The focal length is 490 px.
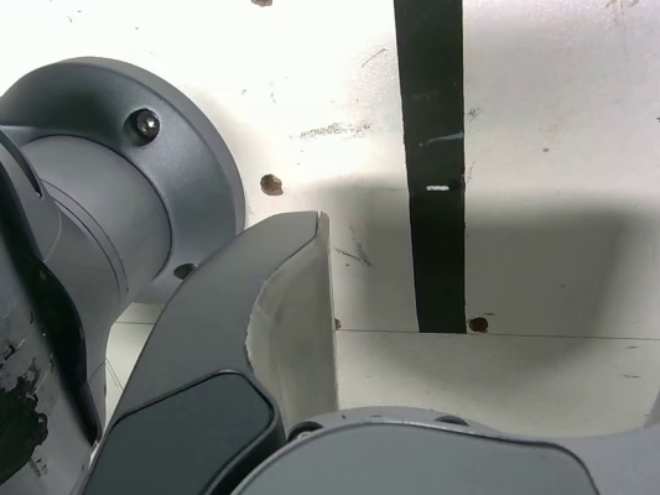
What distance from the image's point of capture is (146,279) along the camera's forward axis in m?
0.175

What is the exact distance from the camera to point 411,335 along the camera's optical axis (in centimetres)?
21.5

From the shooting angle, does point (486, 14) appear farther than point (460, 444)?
Yes

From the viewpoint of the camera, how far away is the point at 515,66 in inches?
5.92

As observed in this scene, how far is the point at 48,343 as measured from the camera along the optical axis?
128 mm

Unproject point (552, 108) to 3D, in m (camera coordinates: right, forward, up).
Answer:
(0.071, 0.154, 0.044)

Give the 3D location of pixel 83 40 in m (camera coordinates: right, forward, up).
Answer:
(-0.088, 0.172, 0.074)

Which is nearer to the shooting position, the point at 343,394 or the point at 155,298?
the point at 155,298

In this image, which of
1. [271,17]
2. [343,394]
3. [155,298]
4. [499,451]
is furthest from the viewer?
[343,394]

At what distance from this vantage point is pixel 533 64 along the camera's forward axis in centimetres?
14.9

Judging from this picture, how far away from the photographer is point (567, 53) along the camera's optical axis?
146mm

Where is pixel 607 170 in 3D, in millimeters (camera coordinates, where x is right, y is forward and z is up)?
(92, 161, 26)

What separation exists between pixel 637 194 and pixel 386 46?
0.097 meters

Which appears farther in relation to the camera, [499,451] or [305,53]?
[305,53]

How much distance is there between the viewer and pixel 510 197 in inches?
6.79

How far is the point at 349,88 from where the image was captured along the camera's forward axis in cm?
16.3

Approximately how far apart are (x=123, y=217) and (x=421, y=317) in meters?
0.125

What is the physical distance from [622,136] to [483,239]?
0.055 m

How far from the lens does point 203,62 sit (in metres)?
0.168

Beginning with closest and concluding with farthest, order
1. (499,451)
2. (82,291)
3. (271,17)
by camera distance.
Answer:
(499,451), (82,291), (271,17)

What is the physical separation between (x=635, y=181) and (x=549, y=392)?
0.341 ft

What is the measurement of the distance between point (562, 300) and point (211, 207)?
14.1 cm

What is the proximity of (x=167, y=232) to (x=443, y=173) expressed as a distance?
10.3cm
